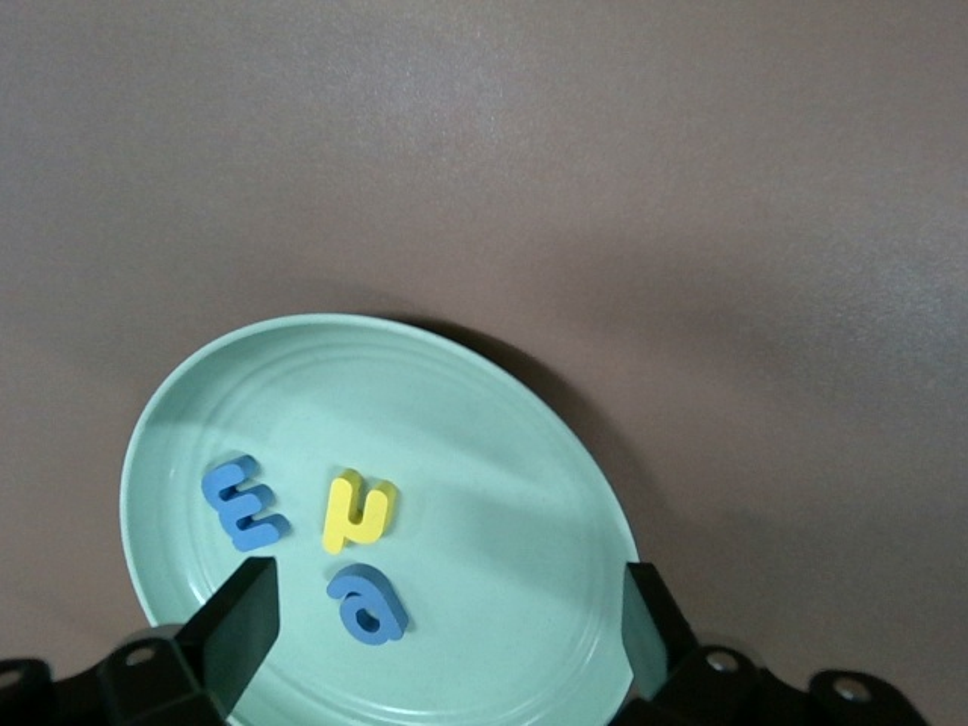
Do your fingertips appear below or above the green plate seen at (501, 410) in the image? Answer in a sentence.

The fingertips appear below the green plate seen at (501, 410) in the image.

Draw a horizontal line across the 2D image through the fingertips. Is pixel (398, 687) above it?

No.

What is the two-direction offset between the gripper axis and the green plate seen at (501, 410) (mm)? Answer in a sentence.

Aligning the claw with the green plate seen at (501, 410) in the end effector's frame takes 15 millimeters to the right and 45 millimeters up.

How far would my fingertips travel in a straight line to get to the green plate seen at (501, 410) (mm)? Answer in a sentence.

From the fingertips, the distance to the green plate seen at (501, 410) comes to 62 millimeters.

